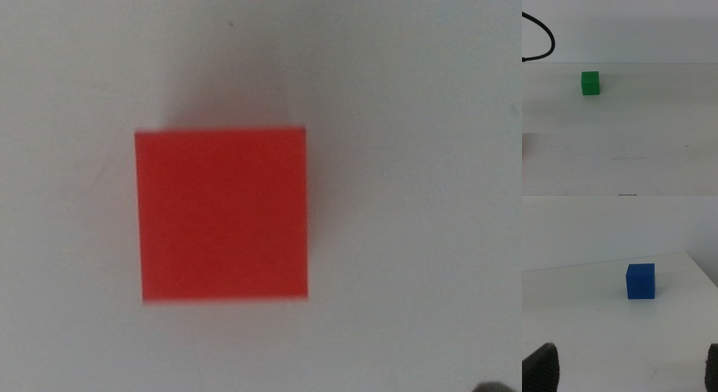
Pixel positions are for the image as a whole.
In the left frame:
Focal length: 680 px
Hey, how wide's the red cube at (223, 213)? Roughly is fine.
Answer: Roughly 2 in.
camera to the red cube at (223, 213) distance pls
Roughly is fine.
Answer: Roughly 7 in.
